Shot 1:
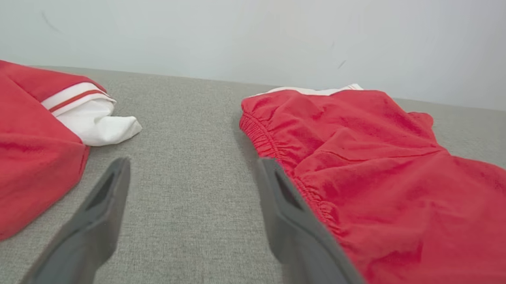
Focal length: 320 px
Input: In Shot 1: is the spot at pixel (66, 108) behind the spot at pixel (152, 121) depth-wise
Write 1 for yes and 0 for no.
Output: 0
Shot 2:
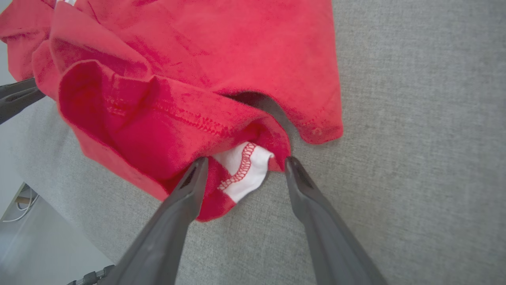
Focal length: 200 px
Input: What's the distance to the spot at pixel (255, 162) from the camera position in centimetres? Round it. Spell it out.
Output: Ten centimetres.
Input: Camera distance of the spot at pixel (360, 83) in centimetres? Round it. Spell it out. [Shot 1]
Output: Seventy centimetres.
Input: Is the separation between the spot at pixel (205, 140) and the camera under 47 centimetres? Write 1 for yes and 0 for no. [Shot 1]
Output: 1
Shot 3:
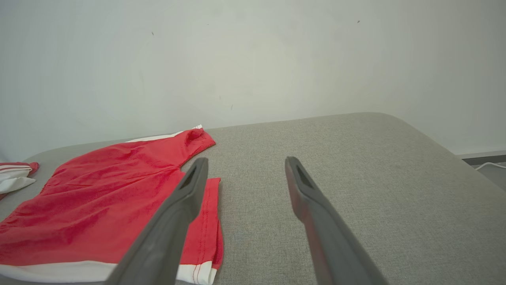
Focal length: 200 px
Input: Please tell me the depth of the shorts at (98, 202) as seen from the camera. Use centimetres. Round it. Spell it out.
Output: Twenty-seven centimetres.
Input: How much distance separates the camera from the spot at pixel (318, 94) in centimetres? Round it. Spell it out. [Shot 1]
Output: Forty-nine centimetres.
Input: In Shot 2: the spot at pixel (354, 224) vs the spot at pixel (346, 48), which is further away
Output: The spot at pixel (346, 48).
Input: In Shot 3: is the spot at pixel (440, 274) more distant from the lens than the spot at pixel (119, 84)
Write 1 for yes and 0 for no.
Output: 0
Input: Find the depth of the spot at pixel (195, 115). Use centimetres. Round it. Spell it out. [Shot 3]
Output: Sixty-four centimetres.
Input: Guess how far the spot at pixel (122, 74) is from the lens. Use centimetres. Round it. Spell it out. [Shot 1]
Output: Forty-one centimetres.
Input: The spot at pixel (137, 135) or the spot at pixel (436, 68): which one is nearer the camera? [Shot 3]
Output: The spot at pixel (436, 68).
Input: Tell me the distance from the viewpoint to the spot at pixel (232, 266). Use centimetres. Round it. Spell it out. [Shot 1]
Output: Twenty-one centimetres.
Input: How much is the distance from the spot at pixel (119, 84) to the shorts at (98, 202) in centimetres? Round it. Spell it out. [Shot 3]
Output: Forty-seven centimetres.
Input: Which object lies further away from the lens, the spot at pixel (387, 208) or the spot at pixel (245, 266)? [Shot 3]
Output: The spot at pixel (387, 208).
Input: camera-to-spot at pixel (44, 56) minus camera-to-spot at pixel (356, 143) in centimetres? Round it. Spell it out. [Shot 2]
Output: Ten centimetres.
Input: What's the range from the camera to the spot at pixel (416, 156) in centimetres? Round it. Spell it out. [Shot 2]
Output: Nine centimetres.
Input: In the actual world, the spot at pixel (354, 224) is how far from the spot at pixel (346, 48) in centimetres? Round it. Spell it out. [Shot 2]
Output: Ten centimetres.
